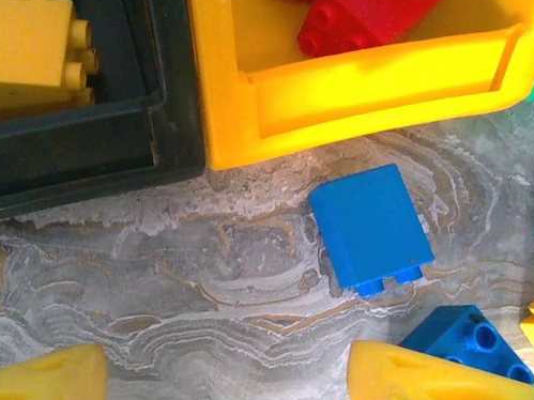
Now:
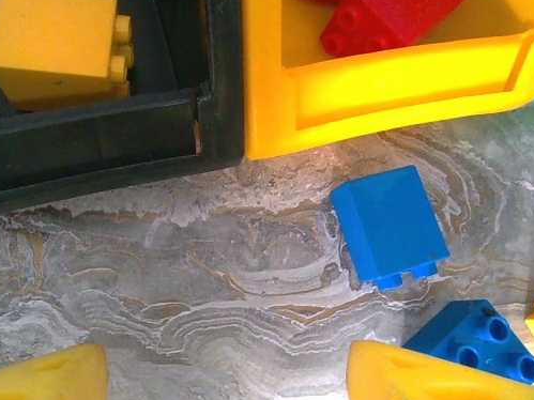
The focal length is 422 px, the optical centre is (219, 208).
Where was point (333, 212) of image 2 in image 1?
[311, 215]
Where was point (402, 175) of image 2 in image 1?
[384, 175]
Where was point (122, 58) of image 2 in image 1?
[79, 65]
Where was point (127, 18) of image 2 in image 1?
[85, 23]
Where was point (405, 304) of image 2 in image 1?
[389, 310]
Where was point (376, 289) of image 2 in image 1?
[357, 295]
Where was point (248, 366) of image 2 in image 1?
[222, 380]
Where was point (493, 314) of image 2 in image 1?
[482, 321]
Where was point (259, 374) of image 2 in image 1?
[234, 389]
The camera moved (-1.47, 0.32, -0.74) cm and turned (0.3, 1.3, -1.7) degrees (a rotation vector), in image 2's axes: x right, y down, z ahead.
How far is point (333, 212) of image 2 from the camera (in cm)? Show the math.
In image 1: (311, 215)
Lens distortion: small
Without the rotation = (311, 215) rotated by (-0.3, -1.3, 1.7) degrees = (301, 220)
Shift in x = 301 − 333 = -32 px
Pixels from centre = 301 − 219 = 82 px
Depth = (focal length × move right − pixels from centre × move ahead) / shift = (422 × (-1.47) − 82 × (-0.74)) / (-32) = (-620.34 − (-60.68)) / (-32) = -559.66 / (-32) = 17.5 cm
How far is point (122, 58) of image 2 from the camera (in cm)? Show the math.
In image 1: (79, 65)
Lens distortion: small
Without the rotation = (79, 65) rotated by (-0.3, -1.3, 1.7) degrees = (73, 62)
Shift in x = 73 − 122 = -49 px
Pixels from centre = 73 − 219 = -146 px
Depth = (focal length × move right − pixels from centre × move ahead) / shift = (422 × (-1.47) − (-146) × (-0.74)) / (-49) = (-620.34 − 108.04) / (-49) = -728.38 / (-49) = 14.9 cm
